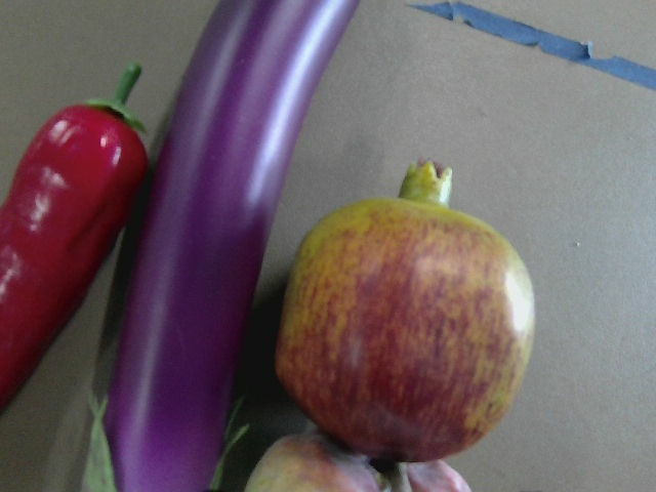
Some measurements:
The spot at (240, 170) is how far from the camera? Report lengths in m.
0.15 metres.
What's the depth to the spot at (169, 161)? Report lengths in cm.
15 centimetres.
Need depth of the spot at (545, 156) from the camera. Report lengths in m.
0.21 metres.
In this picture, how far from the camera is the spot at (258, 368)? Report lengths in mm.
174 millimetres.
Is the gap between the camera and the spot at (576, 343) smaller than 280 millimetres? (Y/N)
Y.
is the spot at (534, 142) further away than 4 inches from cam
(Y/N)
Y.
